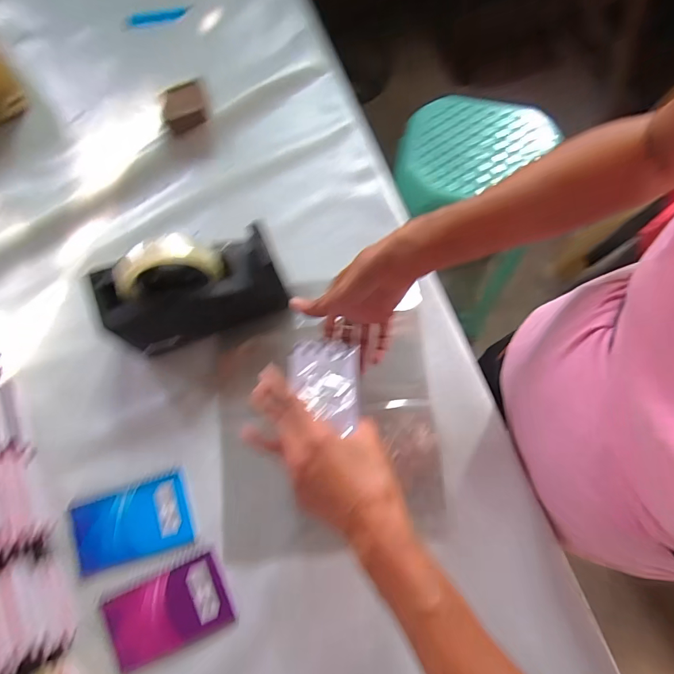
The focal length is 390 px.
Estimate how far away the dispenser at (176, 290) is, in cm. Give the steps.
Opposite edges: (101, 321), (275, 262)
Actual size ≈ 20.4 cm
Size in pixels = √((275 − 101)² + (321 − 262)²) = 184 px
Depth = focal length × actual size / size in pixels = 390 × 20.4 / 184 = 43.2 cm
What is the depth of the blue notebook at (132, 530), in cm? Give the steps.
Opposite edges: (73, 543), (190, 505)
Actual size ≈ 13.6 cm
Size in pixels = √((190 − 73)² + (543 − 505)²) = 123 px
Depth = focal length × actual size / size in pixels = 390 × 13.6 / 123 = 43.1 cm
